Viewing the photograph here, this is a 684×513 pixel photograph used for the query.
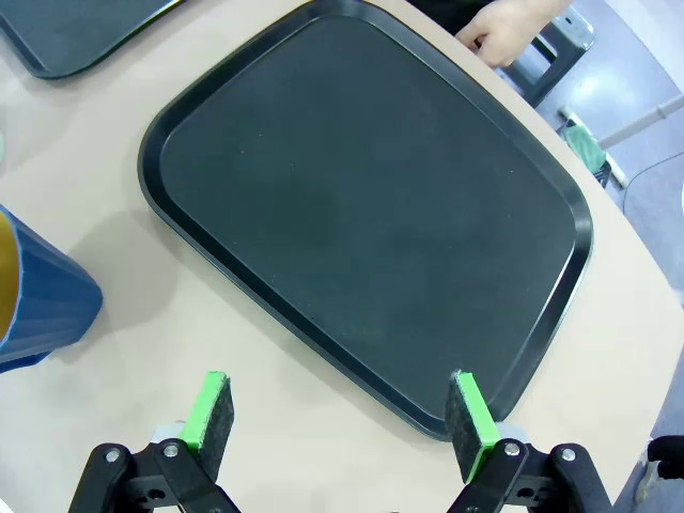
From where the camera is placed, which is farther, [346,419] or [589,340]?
[589,340]

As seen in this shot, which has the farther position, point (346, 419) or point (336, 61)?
point (336, 61)

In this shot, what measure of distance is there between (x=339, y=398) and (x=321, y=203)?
5.41 inches

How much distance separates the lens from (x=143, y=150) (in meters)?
0.238

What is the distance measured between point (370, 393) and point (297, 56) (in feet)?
0.881

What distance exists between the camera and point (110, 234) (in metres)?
0.239

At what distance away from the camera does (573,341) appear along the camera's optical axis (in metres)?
0.310

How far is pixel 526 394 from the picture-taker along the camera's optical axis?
0.954ft

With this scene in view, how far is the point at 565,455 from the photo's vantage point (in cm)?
8.1

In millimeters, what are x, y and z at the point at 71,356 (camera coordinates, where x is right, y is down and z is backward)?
(-192, 64, -220)

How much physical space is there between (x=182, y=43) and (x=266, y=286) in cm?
22.2

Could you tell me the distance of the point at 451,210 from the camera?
294mm

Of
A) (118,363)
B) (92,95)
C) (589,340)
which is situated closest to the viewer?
(118,363)

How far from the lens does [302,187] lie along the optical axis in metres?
0.271

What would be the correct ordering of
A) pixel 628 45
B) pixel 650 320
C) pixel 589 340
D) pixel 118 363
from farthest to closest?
pixel 628 45, pixel 650 320, pixel 589 340, pixel 118 363

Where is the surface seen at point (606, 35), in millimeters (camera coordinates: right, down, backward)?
(1752, -1535, -1793)

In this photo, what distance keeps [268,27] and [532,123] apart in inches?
10.44

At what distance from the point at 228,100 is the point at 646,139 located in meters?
2.399

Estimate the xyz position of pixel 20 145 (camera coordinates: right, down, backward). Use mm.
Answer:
(-269, -100, -228)

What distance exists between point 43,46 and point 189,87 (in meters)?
0.183

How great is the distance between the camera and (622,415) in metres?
0.315

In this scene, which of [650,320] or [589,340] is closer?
[589,340]

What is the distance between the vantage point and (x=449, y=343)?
0.277 meters
